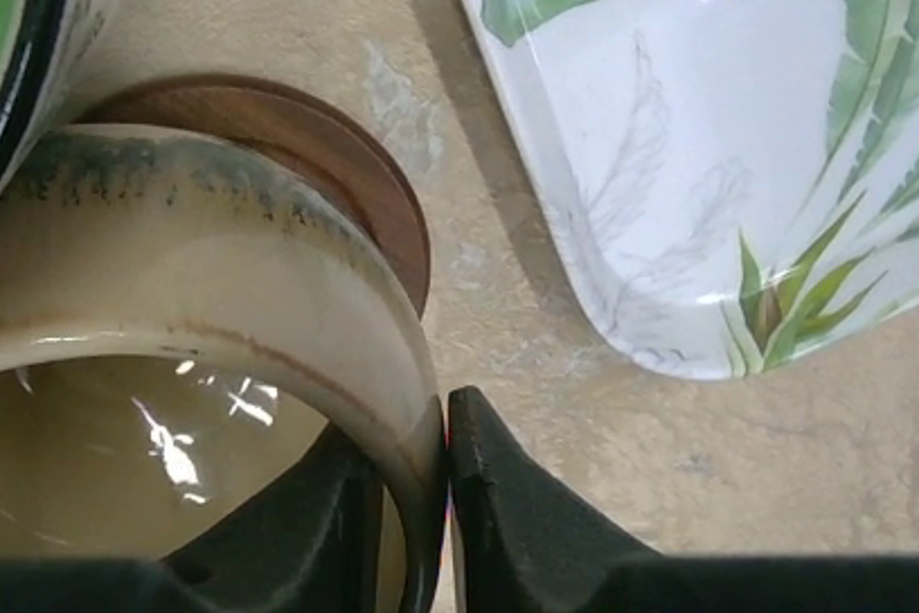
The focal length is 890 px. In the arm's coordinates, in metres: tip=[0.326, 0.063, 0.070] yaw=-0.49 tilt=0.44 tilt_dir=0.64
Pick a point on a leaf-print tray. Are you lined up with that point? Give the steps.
Leaf-print tray: pixel (796, 3)
Going straight down, the gripper lands at: (415, 403)
Gap right in the picture: about 0.093 m
Gap up in the picture: about 0.053 m
Picture right, in the arm's axes = (cos(yaw), sin(yaw)) = (cos(-0.49), sin(-0.49)) = (0.882, -0.471)
Picture up, in the arm's axes = (-sin(yaw), cos(yaw)) = (0.471, 0.882)
Move = gap right * picture right + gap up * picture up = 0.093 * (0.882, -0.471) + 0.053 * (0.471, 0.882) = (0.107, 0.003) m
New position = tip + move = (0.326, 0.063) + (0.107, 0.003) = (0.433, 0.066) m
Distance to move = sqrt(0.107^2 + 0.003^2) = 0.107 m
Lined up (within 0.02 m)? 0.107 >= 0.02, so no
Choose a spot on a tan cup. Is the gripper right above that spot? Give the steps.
Tan cup: pixel (149, 325)
Going straight down, the gripper lands at: (415, 403)
Gap right in the picture: about -0.036 m
Gap up in the picture: about 0.036 m
Picture right, in the arm's axes = (cos(yaw), sin(yaw)) = (cos(-0.49), sin(-0.49)) = (0.882, -0.471)
Picture up, in the arm's axes = (-sin(yaw), cos(yaw)) = (0.471, 0.882)
Move = gap right * picture right + gap up * picture up = -0.036 * (0.882, -0.471) + 0.036 * (0.471, 0.882) = (-0.015, 0.049) m
New position = tip + move = (0.326, 0.063) + (-0.015, 0.049) = (0.311, 0.112) m
Distance to move = sqrt((-0.015)^2 + 0.049^2) = 0.051 m
Lined up (within 0.02 m)? 0.051 >= 0.02, so no
